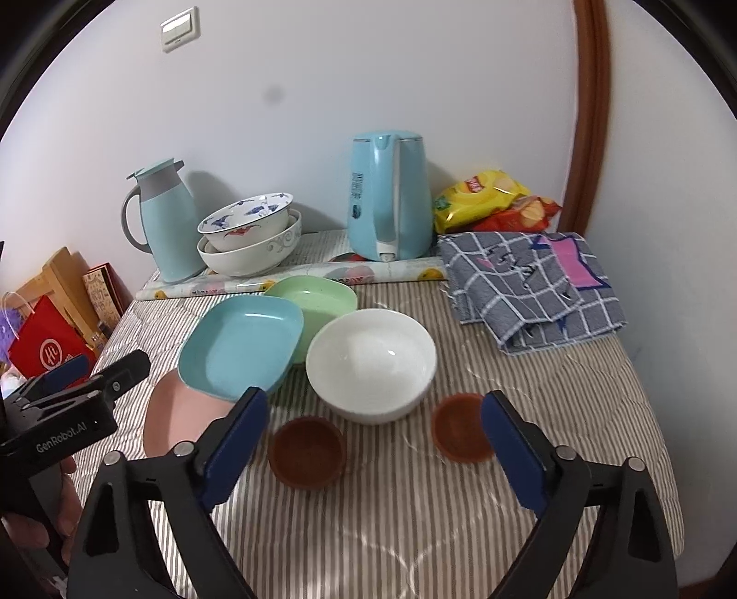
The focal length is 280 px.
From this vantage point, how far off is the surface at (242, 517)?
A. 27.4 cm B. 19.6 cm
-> B.
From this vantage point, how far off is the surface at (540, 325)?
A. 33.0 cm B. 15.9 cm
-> A.
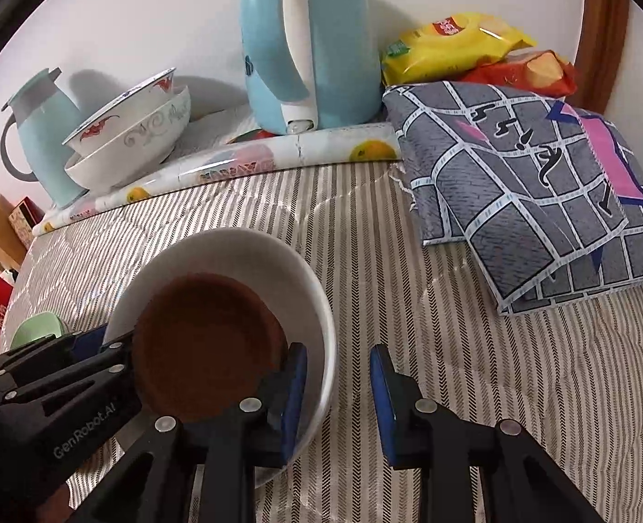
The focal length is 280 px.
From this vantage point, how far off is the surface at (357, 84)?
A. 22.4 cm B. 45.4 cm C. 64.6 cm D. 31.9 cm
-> A.
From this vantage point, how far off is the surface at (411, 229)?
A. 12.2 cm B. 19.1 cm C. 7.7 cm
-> B.
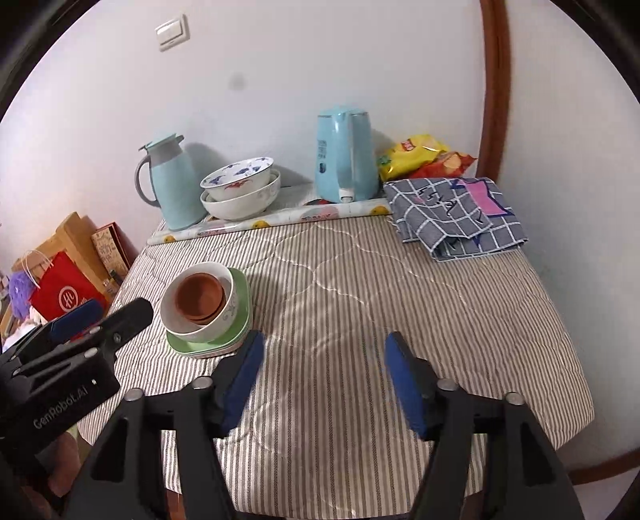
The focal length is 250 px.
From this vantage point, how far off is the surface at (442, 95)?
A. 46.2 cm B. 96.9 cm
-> A.
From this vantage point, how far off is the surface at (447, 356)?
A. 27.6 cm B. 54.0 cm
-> A.
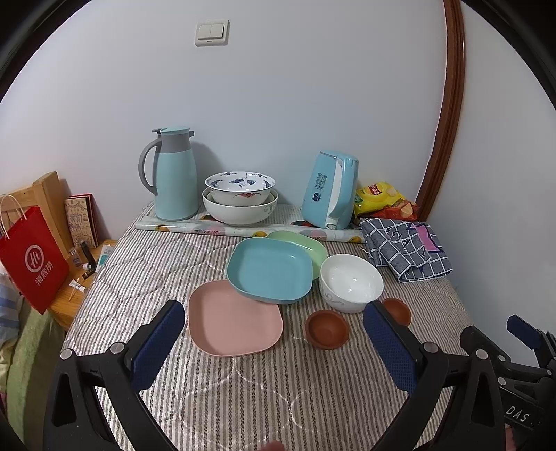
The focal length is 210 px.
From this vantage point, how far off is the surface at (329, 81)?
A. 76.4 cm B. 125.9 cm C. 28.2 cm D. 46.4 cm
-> D.
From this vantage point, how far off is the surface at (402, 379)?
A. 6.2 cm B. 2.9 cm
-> A.
